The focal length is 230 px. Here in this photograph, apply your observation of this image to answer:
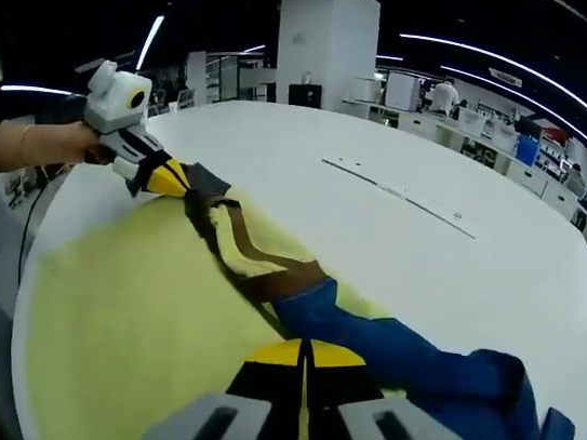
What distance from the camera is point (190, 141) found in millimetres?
553

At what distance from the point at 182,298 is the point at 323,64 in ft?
9.455

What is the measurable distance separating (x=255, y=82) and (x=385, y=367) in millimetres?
6850

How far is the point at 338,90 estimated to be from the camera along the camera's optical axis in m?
2.459

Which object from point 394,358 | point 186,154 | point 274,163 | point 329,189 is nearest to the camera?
point 394,358

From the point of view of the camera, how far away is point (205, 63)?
4.849 metres

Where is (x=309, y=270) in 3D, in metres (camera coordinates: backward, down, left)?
(-0.157, 0.036, -0.011)

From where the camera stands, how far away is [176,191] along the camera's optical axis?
24.1 cm

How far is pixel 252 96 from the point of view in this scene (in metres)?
5.790

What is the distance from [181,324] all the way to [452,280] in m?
0.238

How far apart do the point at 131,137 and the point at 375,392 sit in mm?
323

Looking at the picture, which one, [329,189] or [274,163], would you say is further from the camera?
[274,163]

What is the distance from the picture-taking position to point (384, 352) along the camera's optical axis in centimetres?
10.8

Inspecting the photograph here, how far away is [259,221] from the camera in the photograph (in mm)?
214

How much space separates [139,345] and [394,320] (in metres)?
0.176

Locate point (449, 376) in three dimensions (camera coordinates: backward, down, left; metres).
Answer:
(-0.090, 0.095, -0.096)

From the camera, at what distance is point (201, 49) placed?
4541mm

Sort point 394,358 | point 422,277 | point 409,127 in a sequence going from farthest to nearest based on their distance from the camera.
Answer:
point 409,127 > point 422,277 > point 394,358

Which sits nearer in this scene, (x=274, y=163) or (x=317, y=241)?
(x=317, y=241)

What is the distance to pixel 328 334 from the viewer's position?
0.405ft

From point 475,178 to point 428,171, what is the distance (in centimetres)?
17.0

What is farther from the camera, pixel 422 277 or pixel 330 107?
pixel 330 107

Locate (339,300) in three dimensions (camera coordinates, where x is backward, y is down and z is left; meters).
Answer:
(-0.146, 0.054, -0.032)
